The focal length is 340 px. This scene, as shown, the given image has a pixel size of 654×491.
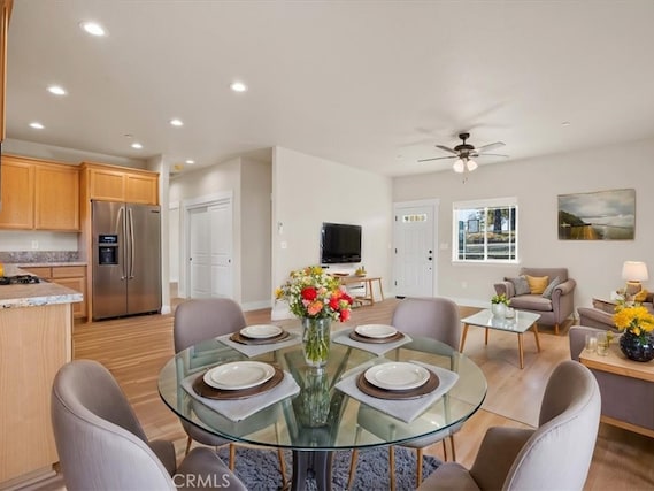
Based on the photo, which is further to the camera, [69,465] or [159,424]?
[159,424]

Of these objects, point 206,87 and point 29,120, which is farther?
point 29,120

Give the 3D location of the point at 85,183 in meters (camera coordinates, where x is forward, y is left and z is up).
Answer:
(4.98, 3.51, 0.90)

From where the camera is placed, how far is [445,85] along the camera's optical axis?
10.5ft

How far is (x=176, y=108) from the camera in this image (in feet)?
12.5

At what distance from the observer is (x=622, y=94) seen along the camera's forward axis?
3.37 meters

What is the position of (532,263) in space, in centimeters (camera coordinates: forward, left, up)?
(576, -353, -31)

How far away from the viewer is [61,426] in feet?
2.25

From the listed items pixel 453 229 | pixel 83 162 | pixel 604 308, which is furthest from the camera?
pixel 453 229

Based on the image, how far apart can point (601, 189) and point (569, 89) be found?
8.85 feet

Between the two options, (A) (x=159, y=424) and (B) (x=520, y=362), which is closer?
(A) (x=159, y=424)

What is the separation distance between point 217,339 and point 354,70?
8.10 ft

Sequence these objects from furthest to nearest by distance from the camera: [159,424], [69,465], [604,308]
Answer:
1. [604,308]
2. [159,424]
3. [69,465]

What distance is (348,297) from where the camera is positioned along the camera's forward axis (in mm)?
1359

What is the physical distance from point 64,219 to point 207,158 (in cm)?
230

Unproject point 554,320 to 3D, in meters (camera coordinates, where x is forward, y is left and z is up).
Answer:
(4.49, -3.04, -1.00)

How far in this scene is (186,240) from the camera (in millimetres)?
7328

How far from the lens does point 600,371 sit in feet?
6.74

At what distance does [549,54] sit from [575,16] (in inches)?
17.9

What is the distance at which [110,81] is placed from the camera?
3.15 m

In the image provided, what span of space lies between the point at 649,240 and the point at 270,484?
5834 millimetres

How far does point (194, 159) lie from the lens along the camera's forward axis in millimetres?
6053

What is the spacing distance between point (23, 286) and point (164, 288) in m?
3.71
